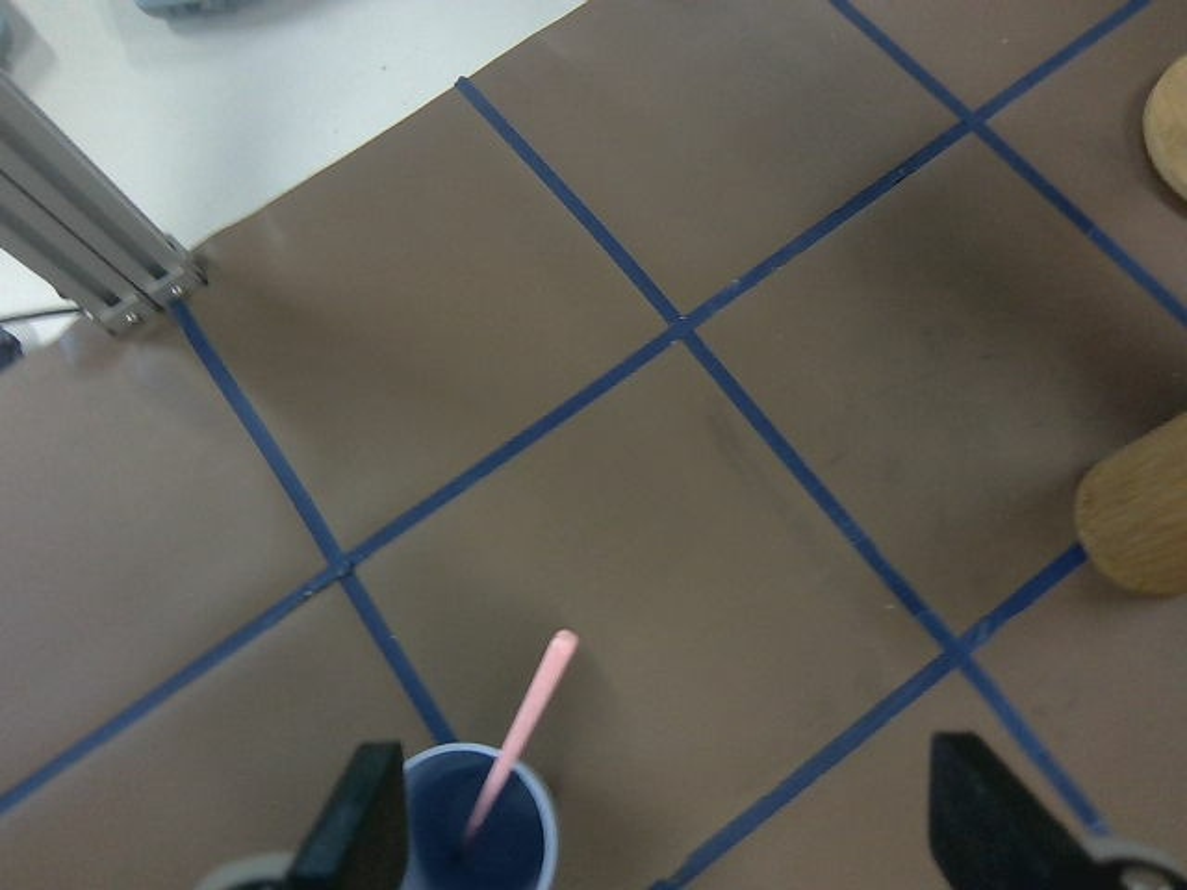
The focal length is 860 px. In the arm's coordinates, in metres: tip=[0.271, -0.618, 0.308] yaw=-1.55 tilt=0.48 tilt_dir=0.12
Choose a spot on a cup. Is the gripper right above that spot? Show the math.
Cup: pixel (512, 853)
Spot straight below the gripper: (657, 765)
Gap right in the picture: about -0.074 m
Gap up in the picture: about -0.039 m
Picture right, in the arm's axes = (cos(yaw), sin(yaw)) = (cos(-1.55), sin(-1.55)) = (0.021, -1.000)
Picture up, in the arm's axes = (-sin(yaw), cos(yaw)) = (1.000, 0.021)
Move = gap right * picture right + gap up * picture up = -0.074 * (0.021, -1.000) + (-0.039) * (1.000, 0.021) = (-0.041, 0.073) m
Goal = tip + move = (0.271, -0.618) + (-0.041, 0.073) = (0.230, -0.545) m
Length of the move = sqrt((-0.041)^2 + 0.073^2) = 0.084 m
Lined up (within 0.02 m)? 0.084 >= 0.02, so no
